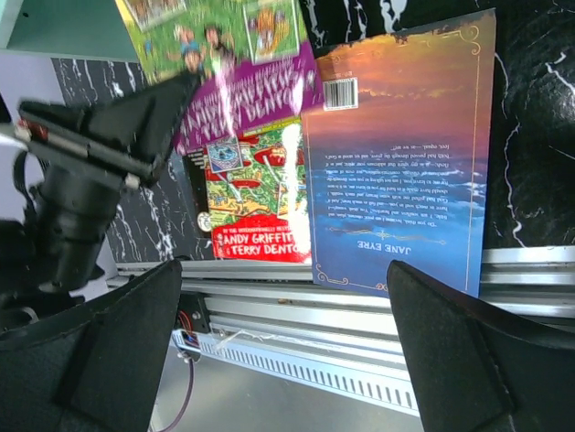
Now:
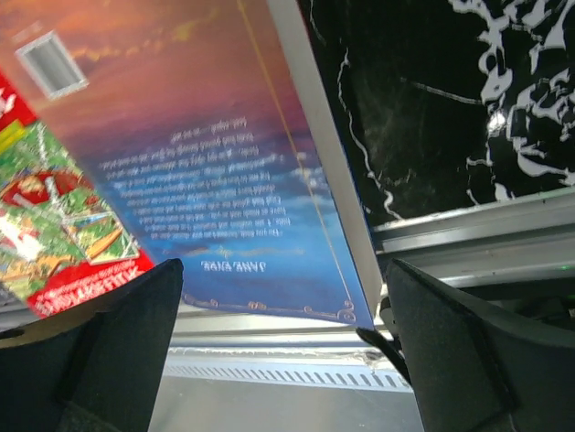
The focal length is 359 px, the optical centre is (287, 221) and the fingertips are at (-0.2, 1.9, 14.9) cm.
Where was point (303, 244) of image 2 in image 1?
[447, 237]
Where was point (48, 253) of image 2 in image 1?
[255, 200]
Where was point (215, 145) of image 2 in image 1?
[420, 157]
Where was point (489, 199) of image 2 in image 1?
out of view
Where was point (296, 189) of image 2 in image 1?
[462, 196]
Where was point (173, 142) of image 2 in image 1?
[392, 150]
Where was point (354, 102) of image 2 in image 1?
[514, 155]
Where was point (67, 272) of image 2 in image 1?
[257, 218]
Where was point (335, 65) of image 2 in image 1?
[508, 131]
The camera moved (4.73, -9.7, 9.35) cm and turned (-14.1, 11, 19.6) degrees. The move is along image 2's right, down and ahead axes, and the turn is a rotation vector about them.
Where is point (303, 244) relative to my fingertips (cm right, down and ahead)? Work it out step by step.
Same point in image 1: (447, 237)
Lens distortion: small
Corrected for the turn = (447, 237) rotated by (14.1, -11, -19.6) degrees = (357, 109)
Disparity in y = 109 - 244 = -135 px
Pixels from centre = 109 - 221 = -112 px
Depth = (focal length * move down - pixels from centre * move ahead) / disparity = (359 * (-9.7) - (-112) * 9.35) / (-135) = (-3482.3 - (-1047.2)) / (-135) = -2435.1 / (-135) = 18.0 cm
Right of the camera = (x - centre x) * depth / focal length = (303 - 287) * 18.0 / 359 = 0.8 cm
Down from the camera = (y - centre y) * depth / focal length = (244 - 221) * 18.0 / 359 = 1.2 cm
Offset = (right, down, depth) - fingertips = (0.8, 1.2, 18.0) - (-0.2, 1.9, 14.9) = (1.0, -0.7, 3.1) cm
If I closed now, would that point be between the fingertips? no
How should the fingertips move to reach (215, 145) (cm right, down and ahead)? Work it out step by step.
Same point in image 1: (420, 157)
Lens distortion: small
Corrected for the turn = (420, 157) rotated by (14.1, -11, -19.6) degrees = (310, 34)
Disparity in y = 34 - 145 = -111 px
Pixels from centre = 34 - 221 = -187 px
Depth = (focal length * move down - pixels from centre * move ahead) / disparity = (359 * (-9.7) - (-187) * 9.35) / (-111) = (-3482.3 - (-1748.45)) / (-111) = -1733.85 / (-111) = 15.6 cm
Right of the camera = (x - centre x) * depth / focal length = (215 - 287) * 15.6 / 359 = -3.1 cm
Down from the camera = (y - centre y) * depth / focal length = (145 - 221) * 15.6 / 359 = -3.3 cm
Offset = (right, down, depth) - fingertips = (-3.1, -3.3, 15.6) - (-0.2, 1.9, 14.9) = (-2.9, -5.2, 0.7) cm
If I closed now, would that point be between the fingertips? no
